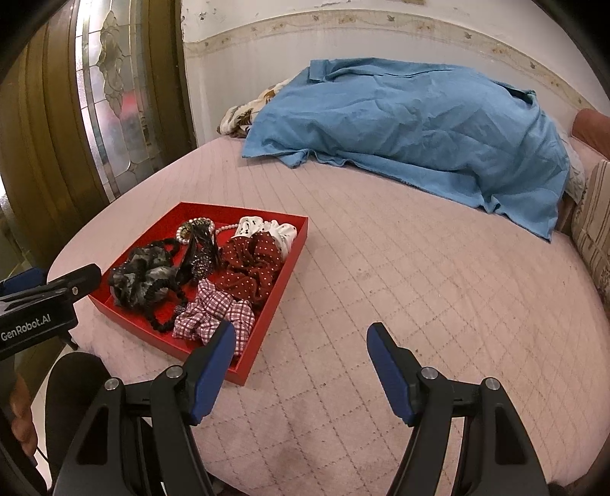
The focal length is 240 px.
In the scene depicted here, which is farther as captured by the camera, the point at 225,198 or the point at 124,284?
the point at 225,198

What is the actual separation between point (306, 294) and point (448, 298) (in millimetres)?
187

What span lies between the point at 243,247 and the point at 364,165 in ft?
1.451

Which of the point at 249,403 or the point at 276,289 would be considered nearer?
the point at 249,403

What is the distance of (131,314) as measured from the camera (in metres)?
0.232

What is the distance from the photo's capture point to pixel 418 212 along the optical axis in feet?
1.347

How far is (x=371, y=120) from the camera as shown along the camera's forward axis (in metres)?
0.496

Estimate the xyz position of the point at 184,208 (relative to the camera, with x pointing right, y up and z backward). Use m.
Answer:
(-0.208, 0.099, -0.374)

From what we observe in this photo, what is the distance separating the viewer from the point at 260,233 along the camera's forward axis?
0.850 ft

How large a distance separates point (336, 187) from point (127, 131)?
3.172ft

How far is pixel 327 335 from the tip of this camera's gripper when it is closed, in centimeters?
11.0

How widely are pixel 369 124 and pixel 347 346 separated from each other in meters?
0.533

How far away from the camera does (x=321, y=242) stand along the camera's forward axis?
343 millimetres

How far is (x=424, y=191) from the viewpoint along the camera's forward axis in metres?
0.482

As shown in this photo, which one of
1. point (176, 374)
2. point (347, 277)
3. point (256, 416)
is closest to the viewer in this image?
point (176, 374)

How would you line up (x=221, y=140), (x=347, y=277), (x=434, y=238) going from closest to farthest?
(x=347, y=277), (x=434, y=238), (x=221, y=140)

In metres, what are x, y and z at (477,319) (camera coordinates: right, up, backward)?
(0.228, -0.072, -0.232)

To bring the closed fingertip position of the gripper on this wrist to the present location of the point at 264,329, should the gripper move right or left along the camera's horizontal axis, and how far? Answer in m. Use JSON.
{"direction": "left", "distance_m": 0.037}

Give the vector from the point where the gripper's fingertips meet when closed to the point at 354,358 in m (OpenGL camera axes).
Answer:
(0.051, -0.055, -0.079)

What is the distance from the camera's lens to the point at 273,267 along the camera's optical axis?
0.828 ft

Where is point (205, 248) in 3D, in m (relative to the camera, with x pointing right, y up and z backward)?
(-0.122, 0.019, -0.281)

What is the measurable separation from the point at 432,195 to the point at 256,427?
1.803ft

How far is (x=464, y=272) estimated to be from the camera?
293 millimetres

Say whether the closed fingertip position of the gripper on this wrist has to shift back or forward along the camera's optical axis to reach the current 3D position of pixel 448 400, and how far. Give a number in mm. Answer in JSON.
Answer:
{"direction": "back", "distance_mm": 73}

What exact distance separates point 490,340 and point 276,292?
0.881ft

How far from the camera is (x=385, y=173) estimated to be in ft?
1.740

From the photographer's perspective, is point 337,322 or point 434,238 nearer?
point 337,322
